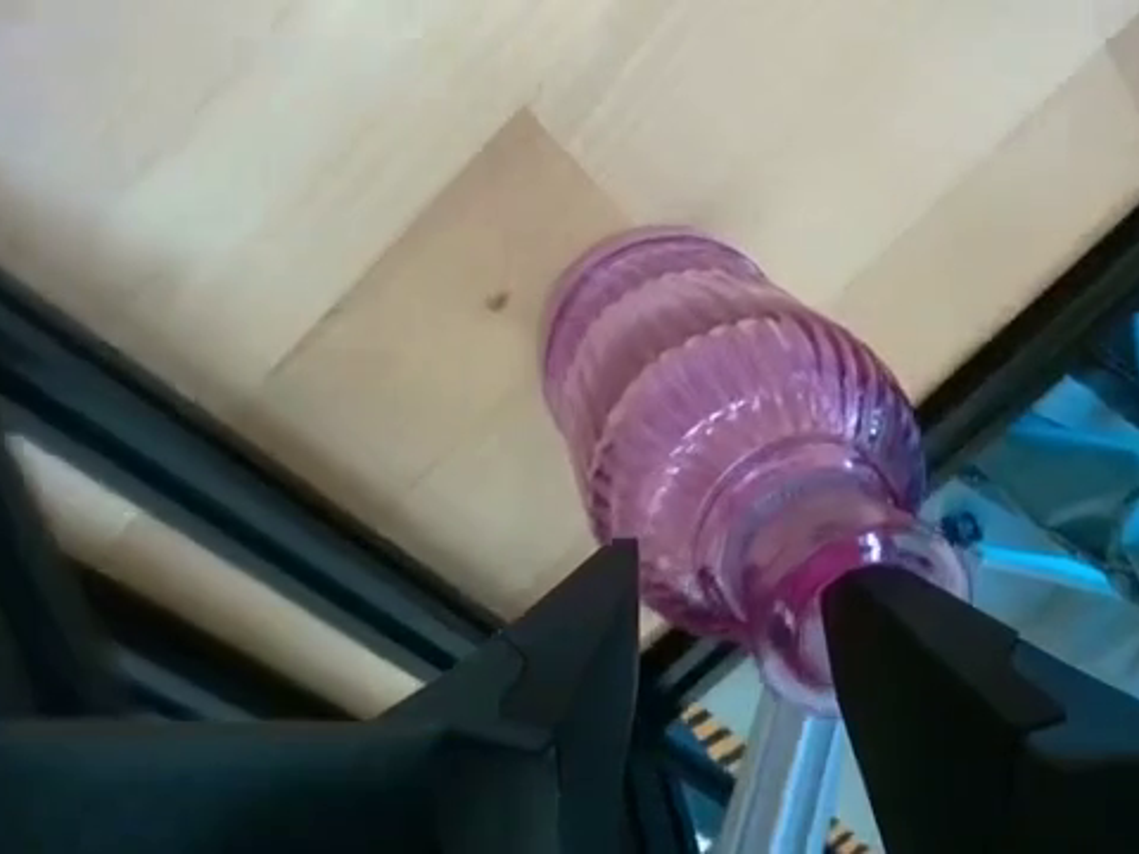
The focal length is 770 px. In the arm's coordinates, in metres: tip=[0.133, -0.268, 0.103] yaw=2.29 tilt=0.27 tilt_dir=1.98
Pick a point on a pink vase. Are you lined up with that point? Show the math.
Pink vase: pixel (732, 413)
Spot straight below the gripper: (685, 498)
Error right in the image ≈ 0.010 m
Error up in the image ≈ 0.011 m
Image right, in the arm's axes = (cos(yaw), sin(yaw)) = (cos(2.29), sin(2.29)) = (-0.659, 0.752)
Image up, in the arm's axes = (-sin(yaw), cos(yaw)) = (-0.752, -0.659)
Move = error right × image right + error up × image up = 0.010 × (-0.659, 0.752) + 0.011 × (-0.752, -0.659) = (-0.015, 0.000) m
Goal = tip + move = (0.133, -0.268) + (-0.015, 0.000) = (0.118, -0.268) m
Length of the move = √((-0.015)² + 0.000²) = 0.015 m
Lined up (within 0.02 m)? 0.015 < 0.02, so yes
